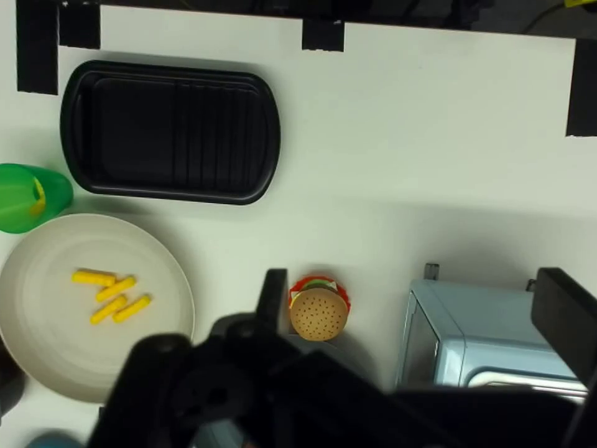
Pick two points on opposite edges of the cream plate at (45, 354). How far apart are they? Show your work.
Physical size ≈ 23.1 cm
Opposite edges: (11, 356), (165, 246)
Apparent size = sqrt((165 - 11)^2 + (356 - 246)^2) = 189 px
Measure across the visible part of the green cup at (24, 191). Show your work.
Physical size ≈ 8.0 cm
Opposite edges: (20, 233), (28, 165)
Apparent size = sqrt((28 - 20)^2 + (233 - 165)^2) = 68 px
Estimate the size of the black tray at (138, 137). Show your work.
Physical size ≈ 25.9 cm
Opposite edges: (59, 124), (280, 142)
Apparent size = sqrt((280 - 59)^2 + (142 - 124)^2) = 222 px
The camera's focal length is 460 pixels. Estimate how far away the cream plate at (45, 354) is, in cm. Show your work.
Depth = focal length * physical size / apparent size = 460 * 23.1 / 189 = 56.2 cm
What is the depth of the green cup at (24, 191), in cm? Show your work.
Depth = focal length * physical size / apparent size = 460 * 8.0 / 68 = 54.1 cm
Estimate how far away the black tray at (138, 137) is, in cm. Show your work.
Depth = focal length * physical size / apparent size = 460 * 25.9 / 222 = 53.7 cm
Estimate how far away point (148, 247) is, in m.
0.58
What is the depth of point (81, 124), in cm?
54.4
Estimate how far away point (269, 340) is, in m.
0.11
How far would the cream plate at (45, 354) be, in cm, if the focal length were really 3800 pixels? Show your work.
Depth = focal length * physical size / apparent size = 3800 * 23.1 / 189 = 464.4 cm
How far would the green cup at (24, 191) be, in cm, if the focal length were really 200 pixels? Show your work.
Depth = focal length * physical size / apparent size = 200 * 8.0 / 68 = 23.5 cm
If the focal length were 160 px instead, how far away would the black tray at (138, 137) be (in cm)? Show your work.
Depth = focal length * physical size / apparent size = 160 * 25.9 / 222 = 18.7 cm
